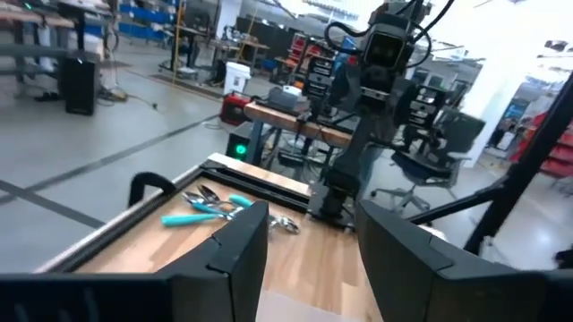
- How far off is the surface at <526, 256> from whoever took this picture? [m]
- ~2.74 metres
- From the camera, how far is the surface at <289, 232>? [m]
- ~0.67 metres
- Of the surface at <500, 144> and the surface at <500, 28>, which lies nearer to the camera?
- The surface at <500, 28>
- Are the camera and the surface at <253, 21> less than 7 metres apart?
- Yep
- Quick one: depth of the surface at <135, 131>? [m]
- ~3.07 metres
- Estimate the distance between the camera and the surface at <65, 154>. [m]
- ~2.32 metres
